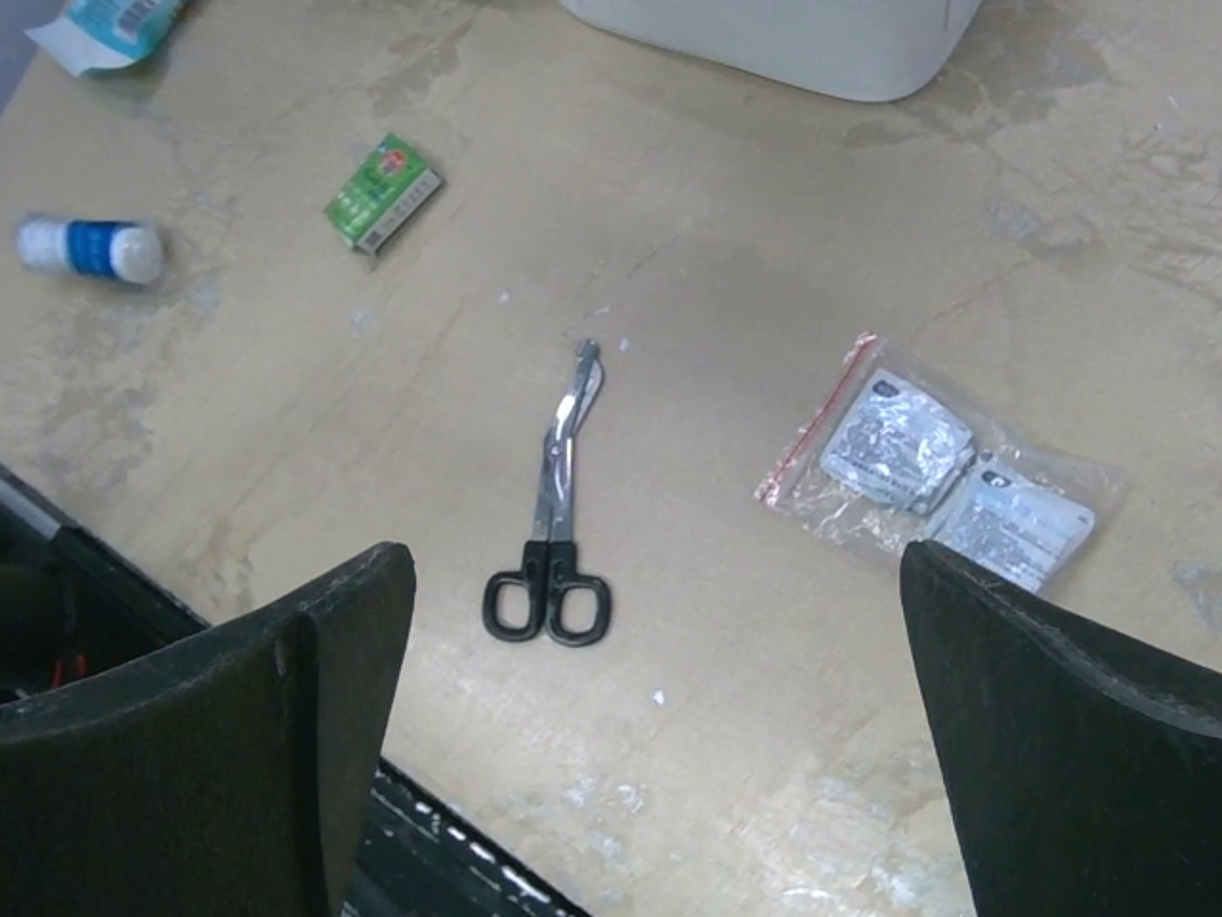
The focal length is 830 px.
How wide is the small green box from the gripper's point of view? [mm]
35

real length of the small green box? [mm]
58

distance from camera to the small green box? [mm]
430

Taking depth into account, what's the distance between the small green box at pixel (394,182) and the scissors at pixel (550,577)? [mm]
222

